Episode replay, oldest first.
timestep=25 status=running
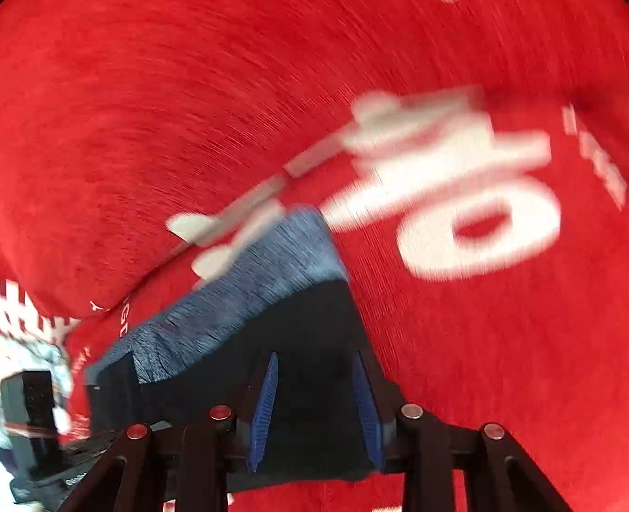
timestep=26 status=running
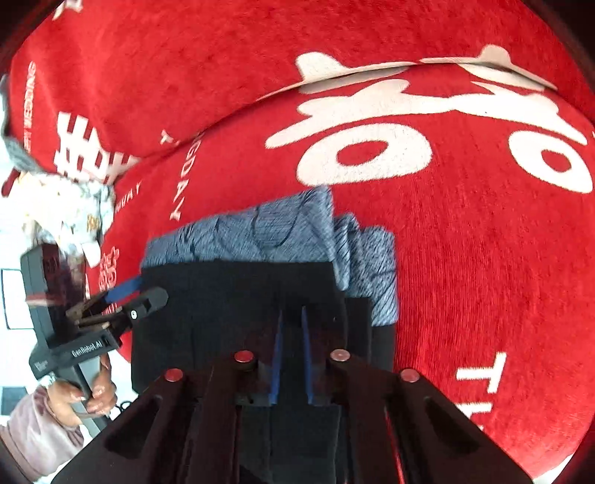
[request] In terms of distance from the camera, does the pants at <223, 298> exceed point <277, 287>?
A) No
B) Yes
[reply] B
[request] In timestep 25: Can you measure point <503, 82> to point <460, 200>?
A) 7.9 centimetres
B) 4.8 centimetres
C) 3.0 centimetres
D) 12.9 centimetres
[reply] D
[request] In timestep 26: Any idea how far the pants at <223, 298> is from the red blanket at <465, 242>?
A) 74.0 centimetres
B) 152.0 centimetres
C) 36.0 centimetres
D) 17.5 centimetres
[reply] D
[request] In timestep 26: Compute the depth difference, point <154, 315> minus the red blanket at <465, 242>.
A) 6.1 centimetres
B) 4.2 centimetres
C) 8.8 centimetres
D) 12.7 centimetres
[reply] A
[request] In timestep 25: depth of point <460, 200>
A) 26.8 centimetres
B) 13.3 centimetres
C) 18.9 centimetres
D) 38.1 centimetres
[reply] C
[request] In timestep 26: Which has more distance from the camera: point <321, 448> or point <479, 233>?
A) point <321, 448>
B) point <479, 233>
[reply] B
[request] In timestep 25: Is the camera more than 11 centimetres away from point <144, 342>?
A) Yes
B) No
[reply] A
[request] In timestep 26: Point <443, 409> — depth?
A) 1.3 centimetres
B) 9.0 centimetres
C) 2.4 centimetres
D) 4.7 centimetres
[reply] D
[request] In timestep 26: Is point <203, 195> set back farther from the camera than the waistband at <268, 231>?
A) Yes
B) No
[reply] A
